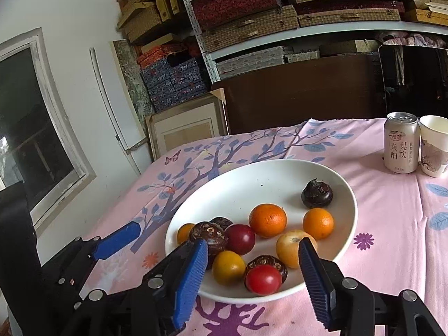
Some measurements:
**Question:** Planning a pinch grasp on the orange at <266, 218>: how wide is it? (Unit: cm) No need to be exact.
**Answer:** about 5 cm

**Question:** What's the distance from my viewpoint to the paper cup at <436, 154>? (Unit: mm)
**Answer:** about 232 mm

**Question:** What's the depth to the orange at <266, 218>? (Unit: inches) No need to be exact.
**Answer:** about 10 in

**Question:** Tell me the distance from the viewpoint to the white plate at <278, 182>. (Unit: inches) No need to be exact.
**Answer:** about 14 in

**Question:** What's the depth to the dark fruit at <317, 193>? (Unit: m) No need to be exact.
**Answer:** about 0.27 m

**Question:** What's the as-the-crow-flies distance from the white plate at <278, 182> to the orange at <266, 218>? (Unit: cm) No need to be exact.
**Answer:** about 12 cm

